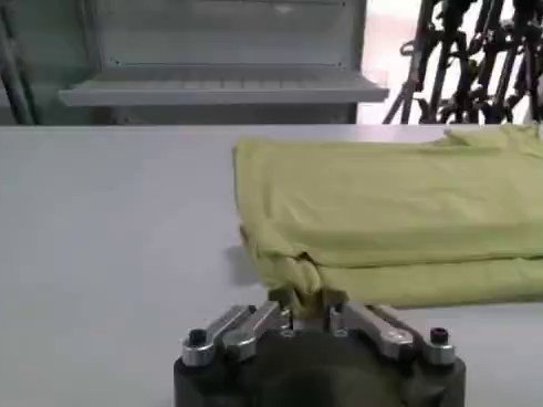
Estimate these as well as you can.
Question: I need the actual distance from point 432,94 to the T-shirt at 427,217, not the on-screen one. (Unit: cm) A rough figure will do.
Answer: Estimated: 101 cm.

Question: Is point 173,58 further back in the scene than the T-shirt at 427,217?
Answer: yes

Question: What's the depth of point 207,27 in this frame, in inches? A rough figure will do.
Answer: It's 49 in away.

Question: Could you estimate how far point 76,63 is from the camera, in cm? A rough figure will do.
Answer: It's about 111 cm away.

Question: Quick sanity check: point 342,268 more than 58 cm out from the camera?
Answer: no

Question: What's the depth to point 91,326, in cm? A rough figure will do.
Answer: 21 cm.

